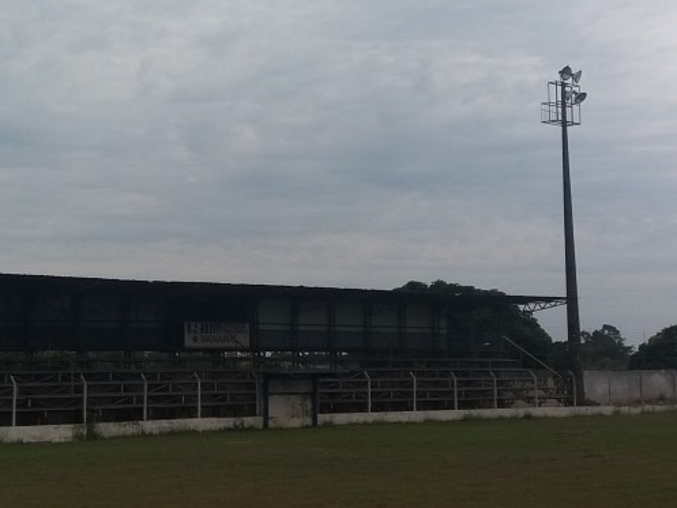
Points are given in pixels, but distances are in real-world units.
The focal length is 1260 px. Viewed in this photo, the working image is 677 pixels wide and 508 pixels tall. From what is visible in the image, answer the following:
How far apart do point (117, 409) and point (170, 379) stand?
349 centimetres

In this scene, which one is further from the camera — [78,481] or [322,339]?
[322,339]

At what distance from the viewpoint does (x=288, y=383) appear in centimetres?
4430

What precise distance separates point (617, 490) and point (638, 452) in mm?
8414

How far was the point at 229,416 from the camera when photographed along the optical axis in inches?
1718

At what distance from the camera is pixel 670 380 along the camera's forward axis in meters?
60.7

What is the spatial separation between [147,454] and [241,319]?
2022cm

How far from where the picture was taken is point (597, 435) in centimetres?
3620

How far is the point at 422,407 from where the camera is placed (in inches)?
1977

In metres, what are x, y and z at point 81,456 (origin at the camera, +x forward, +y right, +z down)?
(28.87, -5.95, 4.71)

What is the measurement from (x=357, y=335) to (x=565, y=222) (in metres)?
10.4

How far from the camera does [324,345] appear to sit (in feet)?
171

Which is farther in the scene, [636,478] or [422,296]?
[422,296]

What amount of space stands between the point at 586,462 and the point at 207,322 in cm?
2463

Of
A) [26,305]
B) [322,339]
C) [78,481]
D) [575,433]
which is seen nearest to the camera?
[78,481]

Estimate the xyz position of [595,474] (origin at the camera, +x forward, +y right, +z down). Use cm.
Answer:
(2376, 466, 402)

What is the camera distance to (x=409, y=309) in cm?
5561

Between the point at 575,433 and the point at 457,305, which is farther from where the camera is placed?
the point at 457,305

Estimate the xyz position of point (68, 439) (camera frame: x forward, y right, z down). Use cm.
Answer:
(3571, -771, 533)

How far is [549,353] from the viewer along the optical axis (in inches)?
3144

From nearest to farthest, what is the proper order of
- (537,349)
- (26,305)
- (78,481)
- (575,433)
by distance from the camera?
1. (78,481)
2. (575,433)
3. (26,305)
4. (537,349)

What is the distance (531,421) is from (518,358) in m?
15.9

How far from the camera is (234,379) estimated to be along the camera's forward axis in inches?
1769
